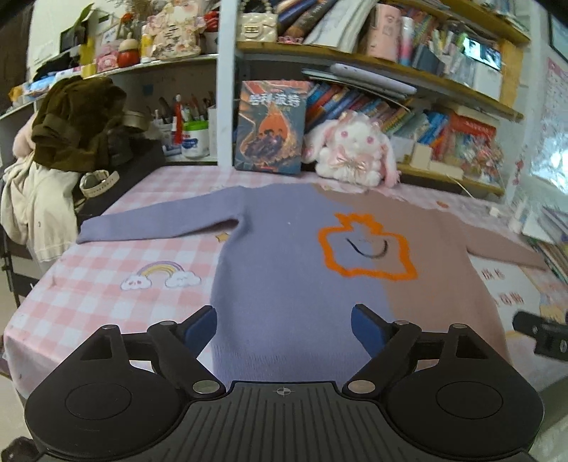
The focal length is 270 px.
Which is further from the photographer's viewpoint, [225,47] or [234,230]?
[225,47]

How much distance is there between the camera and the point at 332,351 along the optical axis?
0.229 metres

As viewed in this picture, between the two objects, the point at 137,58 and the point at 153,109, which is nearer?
the point at 137,58

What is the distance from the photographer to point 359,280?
1.036 feet

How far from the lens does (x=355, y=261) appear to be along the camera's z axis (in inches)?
13.60

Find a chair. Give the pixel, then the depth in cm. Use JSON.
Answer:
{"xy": [71, 124], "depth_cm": 38.3}

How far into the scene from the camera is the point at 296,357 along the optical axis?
222 millimetres

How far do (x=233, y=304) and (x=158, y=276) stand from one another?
113 millimetres

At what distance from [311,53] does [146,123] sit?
1.667ft

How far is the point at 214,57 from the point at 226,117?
18.8 centimetres

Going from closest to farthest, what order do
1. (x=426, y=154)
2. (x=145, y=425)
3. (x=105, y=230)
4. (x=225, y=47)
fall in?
(x=145, y=425), (x=105, y=230), (x=225, y=47), (x=426, y=154)

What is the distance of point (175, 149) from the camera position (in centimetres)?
72.1

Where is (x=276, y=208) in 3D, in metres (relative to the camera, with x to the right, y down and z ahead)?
(-0.015, -0.062, 0.448)

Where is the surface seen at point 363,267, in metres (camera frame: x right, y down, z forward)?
(0.102, 0.029, 0.335)

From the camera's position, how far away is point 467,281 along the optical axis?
0.317 metres

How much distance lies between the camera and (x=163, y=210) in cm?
42.7

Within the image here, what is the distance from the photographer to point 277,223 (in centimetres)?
41.3

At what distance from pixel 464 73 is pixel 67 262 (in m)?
0.965
